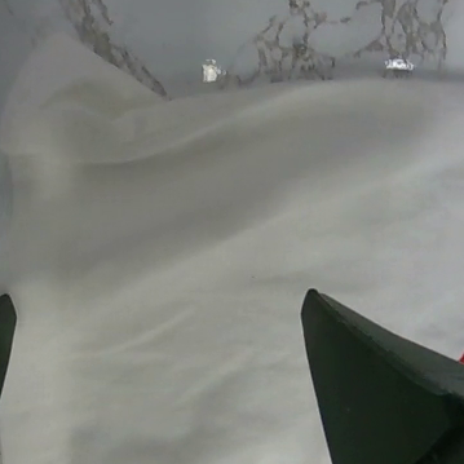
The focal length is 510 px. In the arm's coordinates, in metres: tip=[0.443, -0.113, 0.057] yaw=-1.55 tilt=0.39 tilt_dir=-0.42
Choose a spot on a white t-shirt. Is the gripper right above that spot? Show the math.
White t-shirt: at (177, 224)
Going straight down, the gripper lands at: (136, 238)
Gap right in the picture: about 0.015 m
Gap up in the picture: about 0.005 m
Picture right, in the arm's axes = (cos(yaw), sin(yaw)) = (cos(-1.55), sin(-1.55)) = (0.021, -1.000)
Picture up, in the arm's axes = (-sin(yaw), cos(yaw)) = (1.000, 0.021)
Move = gap right * picture right + gap up * picture up = 0.015 * (0.021, -1.000) + 0.005 * (1.000, 0.021) = (0.005, -0.015) m
New position = tip + move = (0.443, -0.113) + (0.005, -0.015) = (0.448, -0.128) m
Distance to move = sqrt(0.005^2 + (-0.015)^2) = 0.016 m
Lined up (within 0.02 m)? 0.016 < 0.02, so yes
